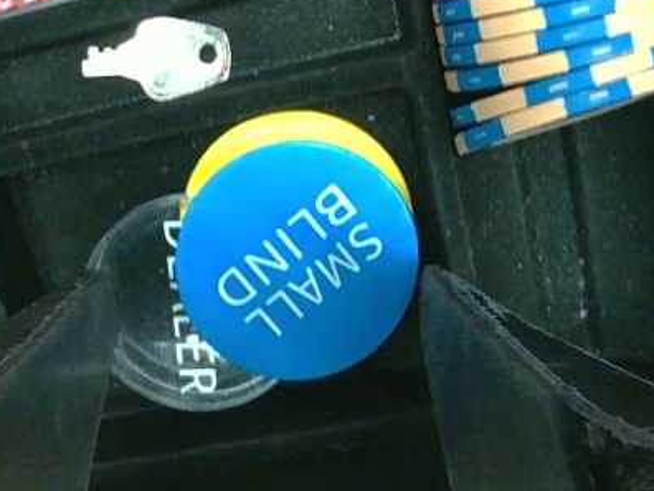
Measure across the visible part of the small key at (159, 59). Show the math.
Actual span ≈ 3.1 cm
Opposite edges: (85, 59), (232, 59)
Span in pixels = 232 - 85 = 147 px
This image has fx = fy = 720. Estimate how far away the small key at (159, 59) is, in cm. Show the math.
Distance = focal length × actual span / span in pixels = 720 × 3.1 / 147 = 15.2 cm
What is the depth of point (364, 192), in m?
0.144
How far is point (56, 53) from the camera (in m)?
0.155
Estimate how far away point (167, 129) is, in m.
0.152
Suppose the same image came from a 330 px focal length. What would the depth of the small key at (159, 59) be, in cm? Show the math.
Distance = focal length × actual span / span in pixels = 330 × 3.1 / 147 = 7.0 cm
